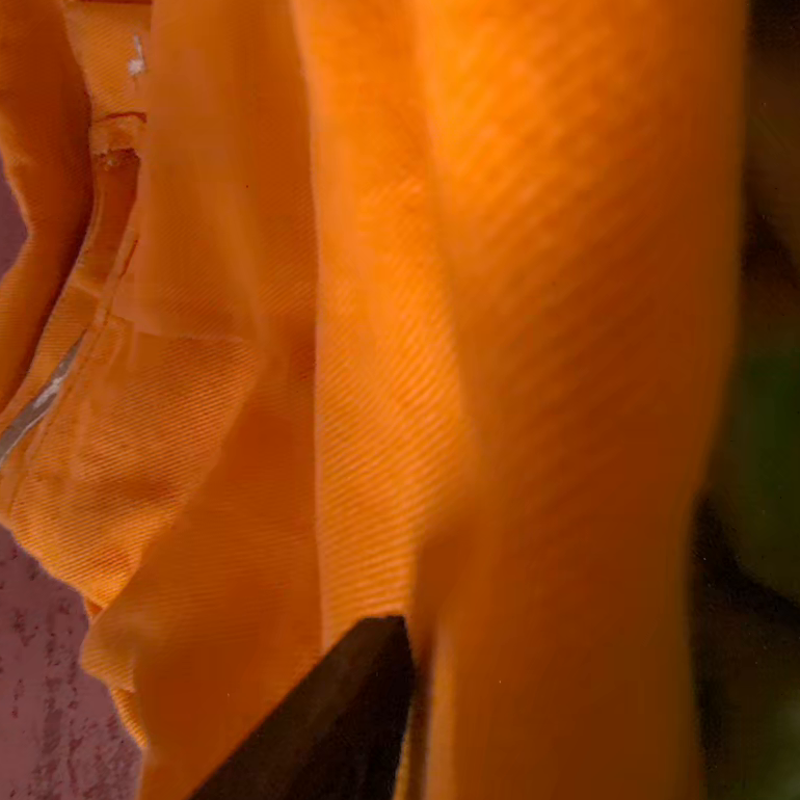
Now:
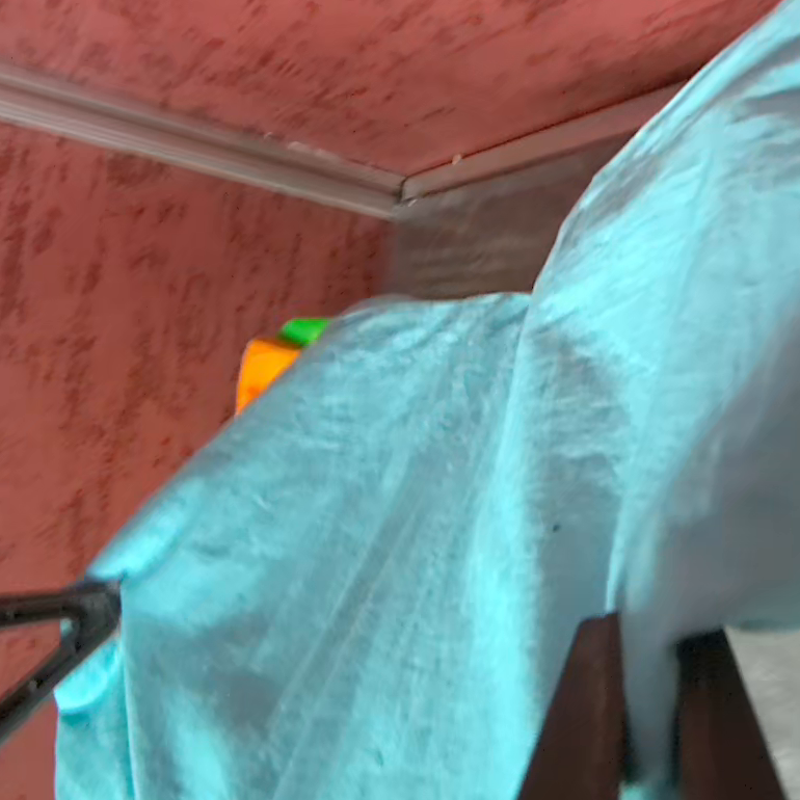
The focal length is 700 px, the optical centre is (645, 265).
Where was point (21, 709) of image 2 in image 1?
moved
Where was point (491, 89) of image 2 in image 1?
out of view
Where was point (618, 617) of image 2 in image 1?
moved
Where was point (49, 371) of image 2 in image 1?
out of view
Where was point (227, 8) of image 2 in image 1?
out of view
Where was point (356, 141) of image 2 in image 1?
out of view
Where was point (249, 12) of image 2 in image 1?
out of view
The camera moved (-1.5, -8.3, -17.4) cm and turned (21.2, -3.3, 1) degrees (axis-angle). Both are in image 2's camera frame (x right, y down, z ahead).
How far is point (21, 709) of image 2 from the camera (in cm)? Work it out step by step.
Match in image 1: it moved, so can't triangulate
Depth by eye ≈ 26.1 cm
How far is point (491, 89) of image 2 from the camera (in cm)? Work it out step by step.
Match in image 1: out of view, so can't triangulate
Depth by eye ≈ 50.7 cm
